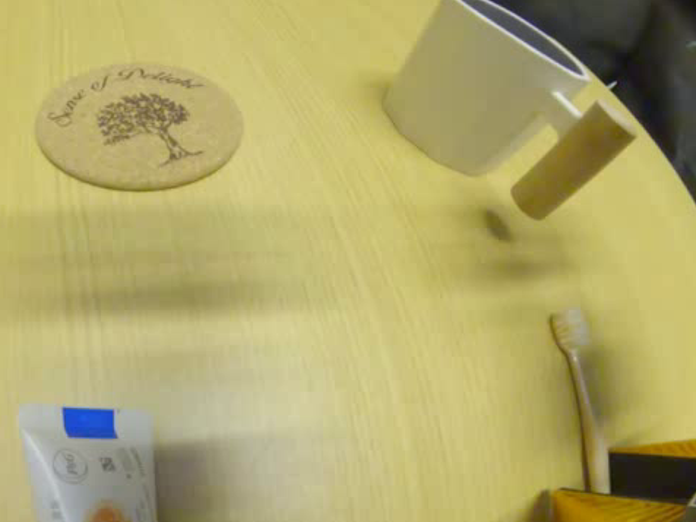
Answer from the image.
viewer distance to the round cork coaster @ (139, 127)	18.3cm.
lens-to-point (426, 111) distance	24.2cm.
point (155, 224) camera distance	16.3cm.
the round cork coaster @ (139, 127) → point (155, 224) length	5.7cm.
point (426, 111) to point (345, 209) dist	9.1cm.
